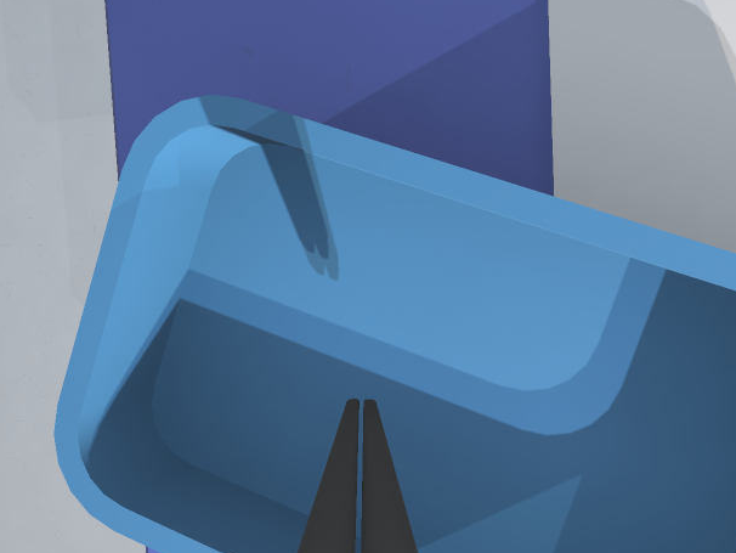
1. Compute the depth of the spot at pixel (113, 152) in camera coordinates. Spell it out.
one hundred three centimetres
2. Now find how far the spot at pixel (337, 317) is from the tray @ (422, 317). Spell it out.
two centimetres
3. the depth at the tray @ (422, 317)? Spell it out.
seventeen centimetres
4. How much distance separates the camera from the spot at pixel (408, 219)? Spell it out.
seventeen centimetres
5. Distance of the spot at pixel (101, 378) relative to the spot at pixel (460, 232)? Spell it out.
eight centimetres
